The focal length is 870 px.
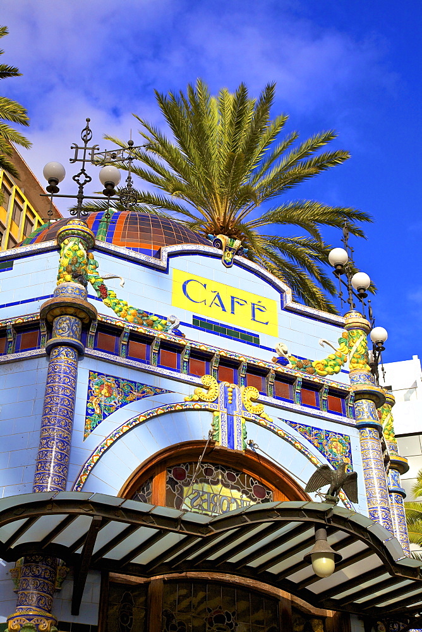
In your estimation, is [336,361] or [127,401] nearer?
[127,401]

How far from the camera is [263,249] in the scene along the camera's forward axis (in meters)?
28.2

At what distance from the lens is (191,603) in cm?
1446

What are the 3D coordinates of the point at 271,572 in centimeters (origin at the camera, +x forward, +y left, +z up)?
(1433, -99, -420)

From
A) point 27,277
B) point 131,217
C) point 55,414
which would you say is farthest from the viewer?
point 131,217

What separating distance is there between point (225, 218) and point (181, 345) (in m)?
10.7

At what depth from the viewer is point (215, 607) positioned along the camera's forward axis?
1464 centimetres

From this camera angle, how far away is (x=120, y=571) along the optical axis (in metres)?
13.5

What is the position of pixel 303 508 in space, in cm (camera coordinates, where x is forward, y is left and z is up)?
(1240, -131, -273)

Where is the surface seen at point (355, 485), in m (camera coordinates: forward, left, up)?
(13.33, -2.21, -2.59)

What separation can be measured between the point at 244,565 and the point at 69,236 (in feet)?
21.7

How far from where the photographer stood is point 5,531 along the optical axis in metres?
12.1

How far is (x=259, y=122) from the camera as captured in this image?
24797mm

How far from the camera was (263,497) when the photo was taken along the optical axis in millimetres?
16172

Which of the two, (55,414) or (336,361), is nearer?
(55,414)

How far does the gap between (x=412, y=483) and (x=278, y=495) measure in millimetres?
25292

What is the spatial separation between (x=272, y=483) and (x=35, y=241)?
9088 millimetres

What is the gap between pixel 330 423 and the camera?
17078 millimetres

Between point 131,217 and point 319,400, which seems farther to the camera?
point 131,217

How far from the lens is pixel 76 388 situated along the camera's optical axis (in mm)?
14570

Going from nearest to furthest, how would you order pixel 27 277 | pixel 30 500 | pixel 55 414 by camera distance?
pixel 30 500 → pixel 55 414 → pixel 27 277

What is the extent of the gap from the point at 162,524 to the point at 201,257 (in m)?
7.08

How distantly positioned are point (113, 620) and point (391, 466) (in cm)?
814
